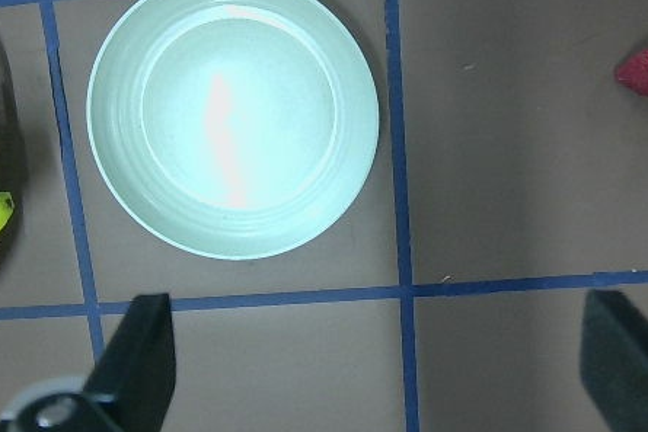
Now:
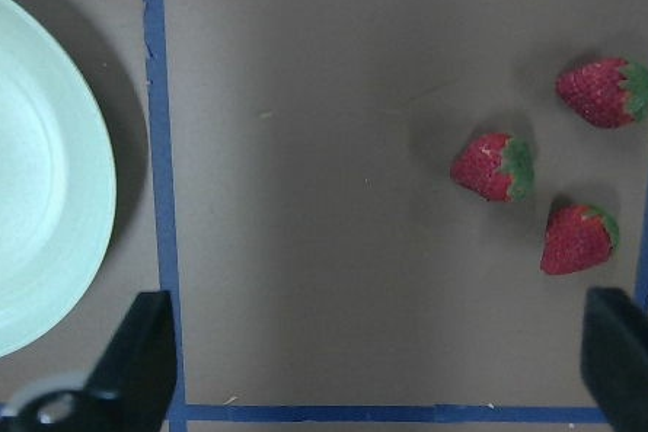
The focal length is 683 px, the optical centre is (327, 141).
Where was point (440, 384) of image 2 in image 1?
[596, 256]
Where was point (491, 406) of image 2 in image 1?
[634, 271]
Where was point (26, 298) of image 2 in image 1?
[306, 208]
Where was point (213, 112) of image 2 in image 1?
[432, 68]
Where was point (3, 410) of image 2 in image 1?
[279, 299]
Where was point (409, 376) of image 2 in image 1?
[574, 251]
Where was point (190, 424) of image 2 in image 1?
[416, 300]
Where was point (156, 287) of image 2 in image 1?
[392, 197]
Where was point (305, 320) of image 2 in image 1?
[497, 214]
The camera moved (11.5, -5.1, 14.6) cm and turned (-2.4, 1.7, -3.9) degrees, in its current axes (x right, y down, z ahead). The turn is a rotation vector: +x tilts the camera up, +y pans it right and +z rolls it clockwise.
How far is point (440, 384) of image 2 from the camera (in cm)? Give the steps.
Same point in image 1: (596, 256)
Lens distortion: small
Without the rotation = (596, 256) rotated by (2.4, -1.7, 3.9) degrees = (564, 243)
Disparity in y = 243 - 384 = -141 px
Pixels from centre = 243 - 141 = 102 px
Depth = (focal length * move down - pixels from centre * move ahead) / disparity = (683 * (-5.1) - 102 * 14.6) / (-141) = (-3483.3 - 1489.2) / (-141) = -4972.5 / (-141) = 35.3 cm
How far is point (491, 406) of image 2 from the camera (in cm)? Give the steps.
Same point in image 1: (634, 271)
Lens distortion: small
Without the rotation = (634, 271) rotated by (2.4, -1.7, 3.9) degrees = (599, 260)
Disparity in y = 260 - 406 = -146 px
Pixels from centre = 260 - 141 = 119 px
Depth = (focal length * move down - pixels from centre * move ahead) / disparity = (683 * (-5.1) - 119 * 14.6) / (-146) = (-3483.3 - 1737.4) / (-146) = -5220.7 / (-146) = 35.8 cm
